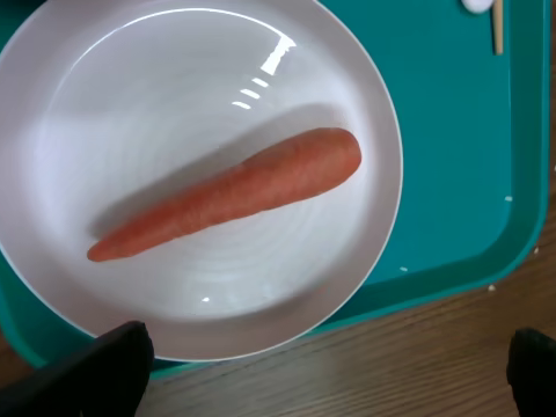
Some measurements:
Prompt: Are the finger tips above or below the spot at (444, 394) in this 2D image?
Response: Above.

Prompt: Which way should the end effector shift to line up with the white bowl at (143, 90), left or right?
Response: Left.

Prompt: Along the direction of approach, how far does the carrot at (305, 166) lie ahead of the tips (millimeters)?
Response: Approx. 98 millimeters.

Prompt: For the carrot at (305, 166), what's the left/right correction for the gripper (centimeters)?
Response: Left 1.2 centimeters.

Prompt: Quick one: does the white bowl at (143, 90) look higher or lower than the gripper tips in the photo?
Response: Higher.

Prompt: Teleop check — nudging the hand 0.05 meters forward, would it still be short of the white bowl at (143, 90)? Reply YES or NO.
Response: YES.

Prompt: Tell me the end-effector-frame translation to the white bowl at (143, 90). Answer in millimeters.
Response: Left 87 millimeters, up 45 millimeters, forward 110 millimeters.

